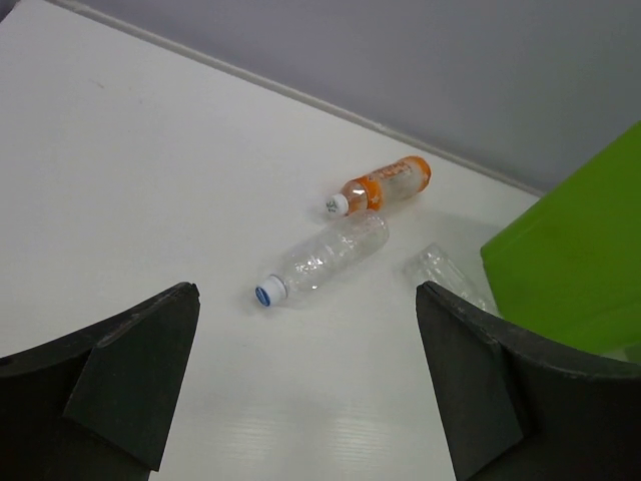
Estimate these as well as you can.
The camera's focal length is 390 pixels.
Work out whether the surface at (x=225, y=460) or the bin wall at (x=571, y=261) is the more distant one.
The bin wall at (x=571, y=261)
Estimate depth: the orange bottle at (x=382, y=184).
59.0 cm
Which has the larger depth value, the surface at (x=347, y=315) or the surface at (x=493, y=60)?
The surface at (x=493, y=60)
How far is the blue-capped bottle at (x=323, y=258) from where the picture was taken?
46.6 cm
Need depth of the surface at (x=223, y=332) from the camera.
42.2 cm
How far away does the surface at (x=505, y=17) sit from the point where this was shot?
62.9 cm
